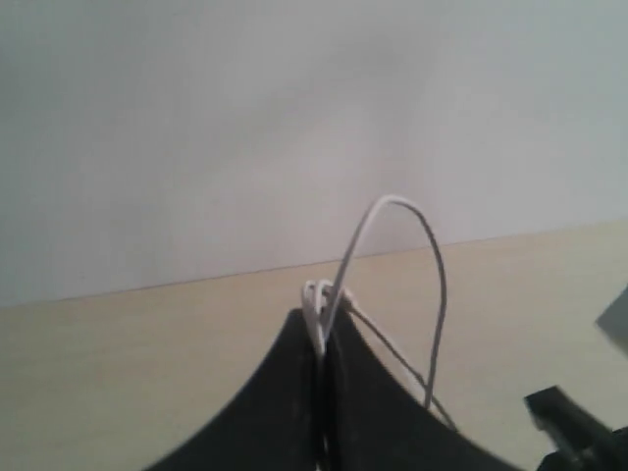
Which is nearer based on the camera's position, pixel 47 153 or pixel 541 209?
pixel 47 153

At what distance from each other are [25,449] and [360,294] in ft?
1.379

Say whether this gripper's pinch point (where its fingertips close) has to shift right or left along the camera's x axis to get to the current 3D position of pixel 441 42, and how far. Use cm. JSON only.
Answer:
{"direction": "right", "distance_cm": 14.8}

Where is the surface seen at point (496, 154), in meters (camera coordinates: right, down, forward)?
(0.260, -0.083, 0.686)

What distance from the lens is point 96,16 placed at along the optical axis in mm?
455

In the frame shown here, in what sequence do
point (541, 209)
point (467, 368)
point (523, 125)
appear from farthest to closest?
point (541, 209), point (523, 125), point (467, 368)

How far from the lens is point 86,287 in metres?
0.638

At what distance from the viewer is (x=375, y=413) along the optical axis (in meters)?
0.072

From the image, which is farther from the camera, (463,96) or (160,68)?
(463,96)

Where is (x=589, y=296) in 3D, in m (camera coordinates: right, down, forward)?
(0.397, 0.119, 0.700)

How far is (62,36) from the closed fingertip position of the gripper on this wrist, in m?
0.457

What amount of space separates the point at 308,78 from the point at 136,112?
19.1cm

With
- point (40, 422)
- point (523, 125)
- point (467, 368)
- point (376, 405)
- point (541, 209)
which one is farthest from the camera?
point (541, 209)

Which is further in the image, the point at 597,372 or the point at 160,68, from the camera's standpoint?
the point at 597,372

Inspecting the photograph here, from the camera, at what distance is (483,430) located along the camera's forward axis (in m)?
0.511

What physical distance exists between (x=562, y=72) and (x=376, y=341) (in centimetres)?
42.3

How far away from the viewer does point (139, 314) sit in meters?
0.630

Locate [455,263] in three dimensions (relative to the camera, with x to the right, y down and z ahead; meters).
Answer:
(0.224, 0.078, 0.753)

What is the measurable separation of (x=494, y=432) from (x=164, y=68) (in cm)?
51.0

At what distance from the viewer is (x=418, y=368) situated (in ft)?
1.880

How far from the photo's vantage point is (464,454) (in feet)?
0.198

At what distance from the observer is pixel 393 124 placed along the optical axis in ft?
2.011

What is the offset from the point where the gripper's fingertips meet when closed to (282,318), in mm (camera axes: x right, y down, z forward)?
(-41, 106, 515)

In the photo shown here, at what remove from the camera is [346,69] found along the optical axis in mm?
554

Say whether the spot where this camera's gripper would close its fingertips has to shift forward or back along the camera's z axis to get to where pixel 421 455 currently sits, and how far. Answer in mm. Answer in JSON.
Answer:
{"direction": "back", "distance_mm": 59}

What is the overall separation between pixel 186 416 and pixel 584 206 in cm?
68.2

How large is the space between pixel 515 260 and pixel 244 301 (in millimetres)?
429
